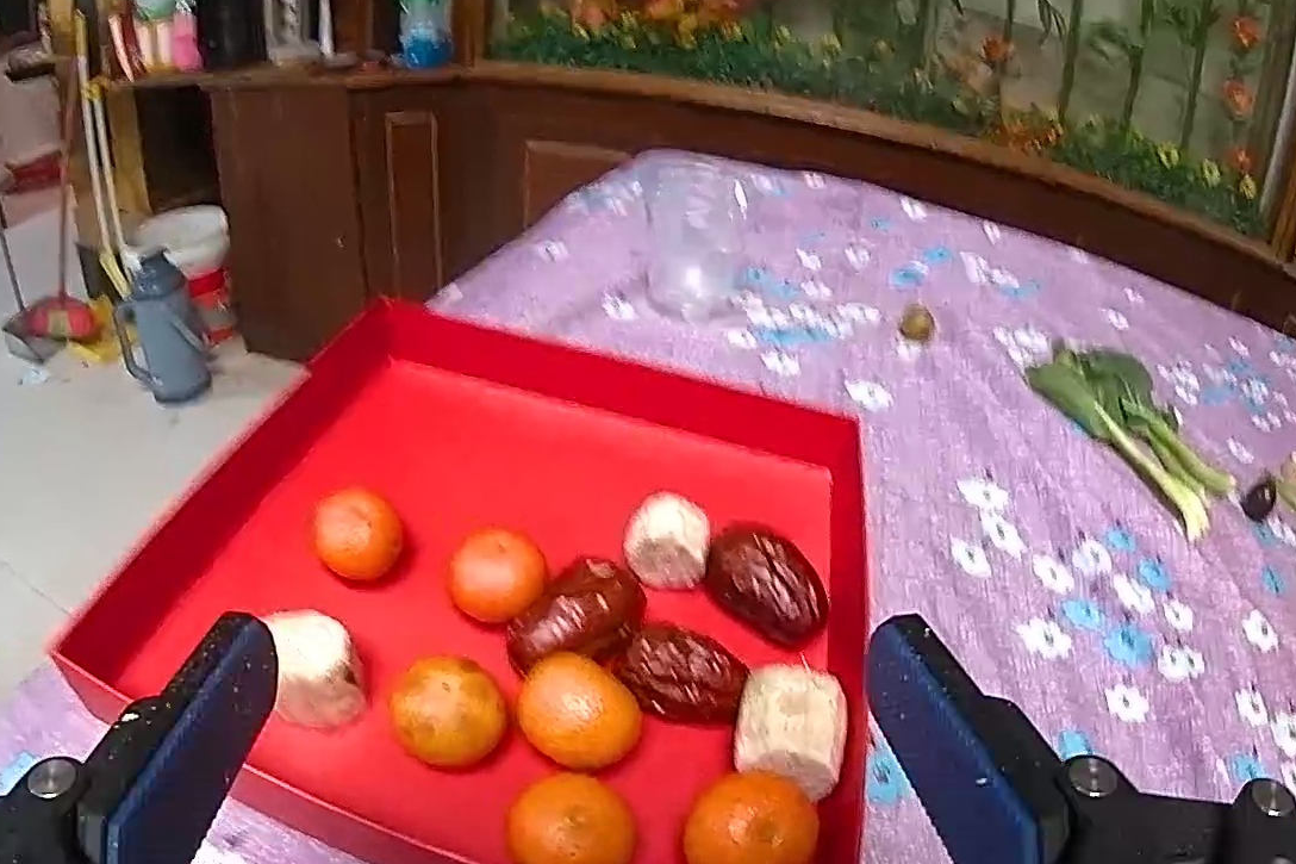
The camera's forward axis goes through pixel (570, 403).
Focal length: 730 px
What is the position of the tangerine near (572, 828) expressed in the camera frame? Axes: x right, y forward, z up. Answer in m.
=> 0.000, 0.163, -0.105
What would the coordinates of the dark date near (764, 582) be in the camera's reference frame (x right, y forward, z up), in m?
=> 0.067, 0.245, -0.060
